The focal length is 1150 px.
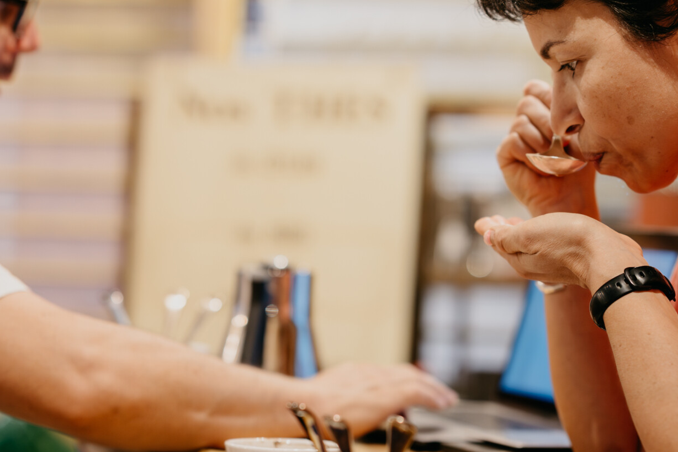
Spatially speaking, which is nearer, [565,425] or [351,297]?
[565,425]

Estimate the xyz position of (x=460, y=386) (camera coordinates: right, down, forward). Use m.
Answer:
(0.38, 0.50, 3.56)

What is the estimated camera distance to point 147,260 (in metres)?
3.57

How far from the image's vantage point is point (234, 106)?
3.61 metres

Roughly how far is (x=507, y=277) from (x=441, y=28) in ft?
2.72

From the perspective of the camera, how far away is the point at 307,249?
3.49 m

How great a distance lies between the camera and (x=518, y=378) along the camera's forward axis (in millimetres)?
2138

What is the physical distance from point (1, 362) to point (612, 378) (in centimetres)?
75

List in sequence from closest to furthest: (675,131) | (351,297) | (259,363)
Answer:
(675,131)
(259,363)
(351,297)

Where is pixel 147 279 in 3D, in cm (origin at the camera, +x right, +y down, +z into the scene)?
(-59, 17, 356)

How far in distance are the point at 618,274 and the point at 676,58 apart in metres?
0.25

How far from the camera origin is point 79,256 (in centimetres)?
378

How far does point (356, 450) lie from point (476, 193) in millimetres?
1990

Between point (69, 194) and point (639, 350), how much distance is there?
9.86ft

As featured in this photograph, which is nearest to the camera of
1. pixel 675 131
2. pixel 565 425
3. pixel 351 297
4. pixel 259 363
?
pixel 675 131

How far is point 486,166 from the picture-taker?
360 centimetres

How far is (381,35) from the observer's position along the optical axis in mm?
3718

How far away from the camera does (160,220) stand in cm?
359

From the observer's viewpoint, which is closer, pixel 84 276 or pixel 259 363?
pixel 259 363

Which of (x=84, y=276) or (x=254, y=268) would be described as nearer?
(x=254, y=268)

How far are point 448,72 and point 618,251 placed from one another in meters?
2.61

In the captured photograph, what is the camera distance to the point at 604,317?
3.57ft

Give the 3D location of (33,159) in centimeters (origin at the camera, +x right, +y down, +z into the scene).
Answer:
(-102, -22, 382)
